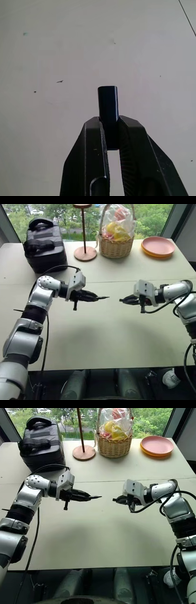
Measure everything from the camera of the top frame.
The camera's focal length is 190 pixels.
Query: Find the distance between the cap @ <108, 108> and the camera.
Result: 9.5 centimeters
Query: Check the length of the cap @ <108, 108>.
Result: 3.2 centimeters
